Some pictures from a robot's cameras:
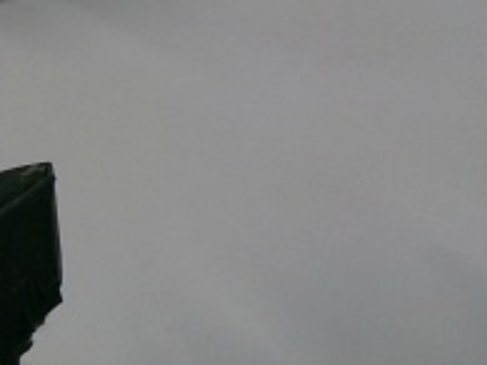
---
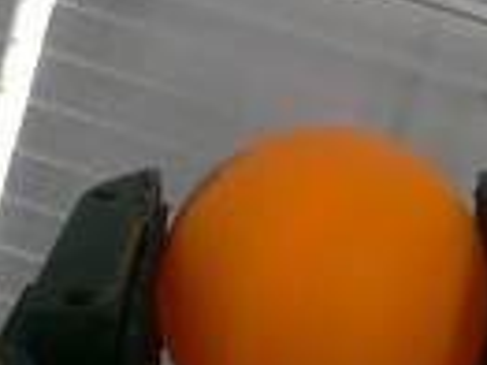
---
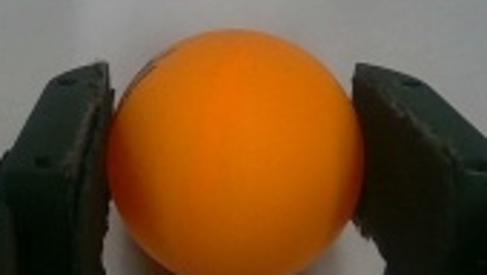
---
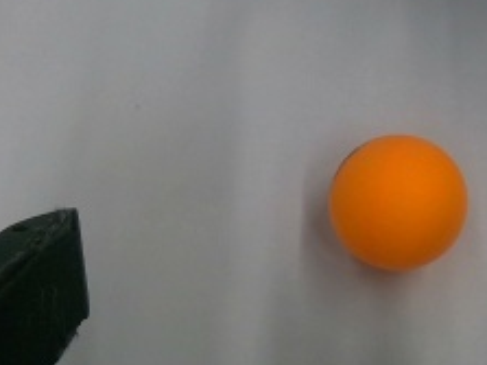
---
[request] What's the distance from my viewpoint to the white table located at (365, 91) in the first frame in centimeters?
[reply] approximately 26.9 cm
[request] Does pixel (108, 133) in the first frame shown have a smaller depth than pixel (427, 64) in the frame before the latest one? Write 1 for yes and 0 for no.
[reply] 0
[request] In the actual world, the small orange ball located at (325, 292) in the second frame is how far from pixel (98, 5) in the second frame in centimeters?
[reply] approximately 10.9 cm
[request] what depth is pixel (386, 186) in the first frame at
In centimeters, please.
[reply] approximately 21.5 cm
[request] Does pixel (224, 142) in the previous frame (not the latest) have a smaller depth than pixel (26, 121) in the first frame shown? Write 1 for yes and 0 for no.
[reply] 1
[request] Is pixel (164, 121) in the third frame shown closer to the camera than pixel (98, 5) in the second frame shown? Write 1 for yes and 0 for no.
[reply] 1
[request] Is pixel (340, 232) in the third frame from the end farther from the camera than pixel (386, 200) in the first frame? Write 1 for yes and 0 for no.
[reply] 0
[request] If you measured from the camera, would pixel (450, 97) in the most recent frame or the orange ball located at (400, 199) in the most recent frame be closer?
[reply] the orange ball located at (400, 199) in the most recent frame
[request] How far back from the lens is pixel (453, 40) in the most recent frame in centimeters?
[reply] approximately 17.6 cm
